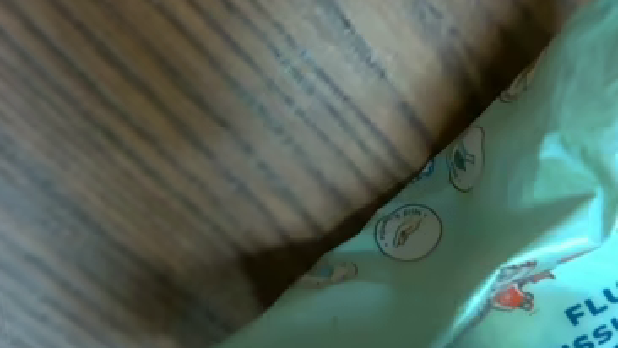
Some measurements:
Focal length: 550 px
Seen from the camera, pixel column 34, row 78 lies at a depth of 9.6 centimetres.
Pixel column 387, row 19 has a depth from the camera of 10.7 centimetres.
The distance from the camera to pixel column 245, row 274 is 11.2 centimetres.
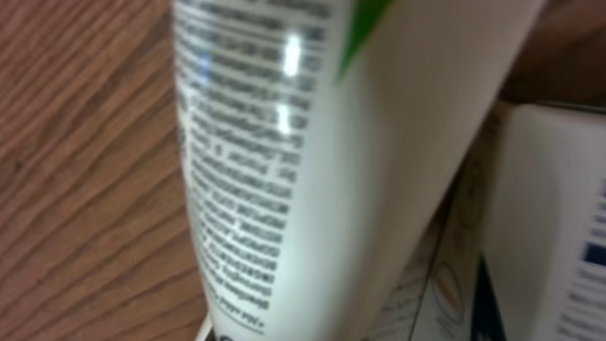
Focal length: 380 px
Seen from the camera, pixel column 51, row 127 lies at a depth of 13.2 centimetres.
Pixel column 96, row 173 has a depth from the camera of 13.2 centimetres.
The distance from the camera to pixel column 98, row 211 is 13.5 centimetres.
